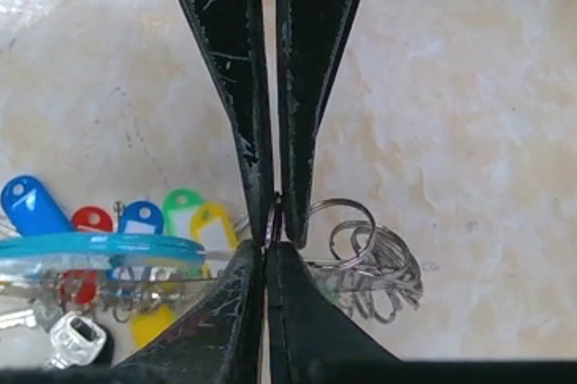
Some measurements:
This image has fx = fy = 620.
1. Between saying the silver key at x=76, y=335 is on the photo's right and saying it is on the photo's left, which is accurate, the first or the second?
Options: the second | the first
the second
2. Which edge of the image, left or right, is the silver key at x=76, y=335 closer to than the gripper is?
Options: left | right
left
